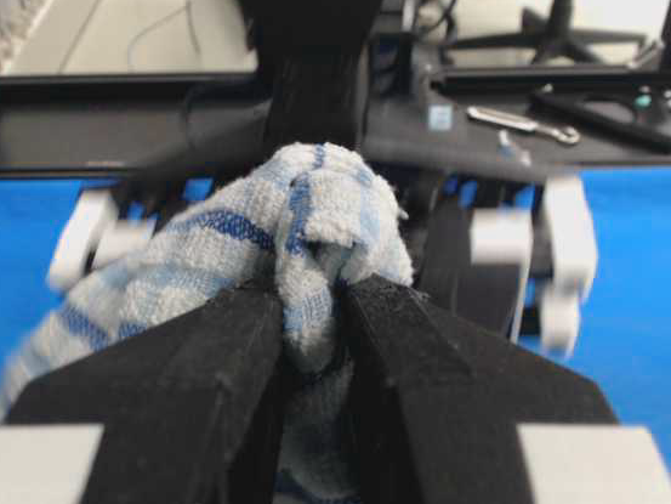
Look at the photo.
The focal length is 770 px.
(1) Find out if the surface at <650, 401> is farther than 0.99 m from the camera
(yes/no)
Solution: No
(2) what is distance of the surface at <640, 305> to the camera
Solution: 0.556 m
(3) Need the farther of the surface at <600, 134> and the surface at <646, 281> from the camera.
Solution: The surface at <600, 134>
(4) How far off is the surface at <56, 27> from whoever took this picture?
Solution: 2.402 m
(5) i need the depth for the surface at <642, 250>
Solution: 0.601 m
